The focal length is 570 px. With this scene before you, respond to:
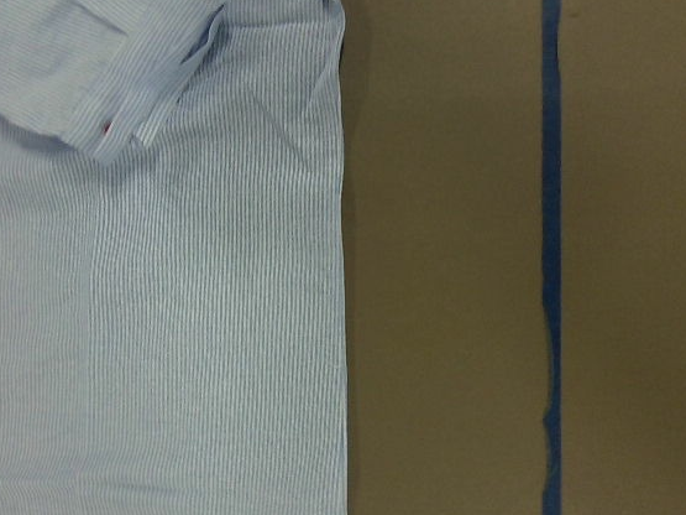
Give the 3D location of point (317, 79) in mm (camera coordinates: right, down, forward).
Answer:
(-15, -99, 319)

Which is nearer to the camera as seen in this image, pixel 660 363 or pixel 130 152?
pixel 660 363

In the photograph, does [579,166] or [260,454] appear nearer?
[579,166]

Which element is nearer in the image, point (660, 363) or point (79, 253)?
point (660, 363)

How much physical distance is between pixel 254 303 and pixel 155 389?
3.10 inches

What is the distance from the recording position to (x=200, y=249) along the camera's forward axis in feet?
1.089

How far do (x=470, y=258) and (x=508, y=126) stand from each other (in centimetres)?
7.3

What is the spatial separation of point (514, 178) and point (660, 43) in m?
0.101

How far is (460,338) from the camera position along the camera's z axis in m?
0.312

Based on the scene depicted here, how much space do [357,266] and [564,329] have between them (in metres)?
0.115

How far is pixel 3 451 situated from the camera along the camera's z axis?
1.157 feet

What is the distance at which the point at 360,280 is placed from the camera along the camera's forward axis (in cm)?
32.0

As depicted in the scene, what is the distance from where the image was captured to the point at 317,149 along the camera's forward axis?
321mm

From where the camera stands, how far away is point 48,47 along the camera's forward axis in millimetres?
340

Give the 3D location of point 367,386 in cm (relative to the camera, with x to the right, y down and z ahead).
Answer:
(1.4, 7.2, 32.1)

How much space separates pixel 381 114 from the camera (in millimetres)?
316

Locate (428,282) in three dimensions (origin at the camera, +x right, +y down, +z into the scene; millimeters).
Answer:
(47, 14, 314)

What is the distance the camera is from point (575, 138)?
301 millimetres

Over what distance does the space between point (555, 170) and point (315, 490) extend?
0.220 meters

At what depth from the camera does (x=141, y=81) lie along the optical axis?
33.0 cm

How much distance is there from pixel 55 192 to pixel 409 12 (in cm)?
23.3
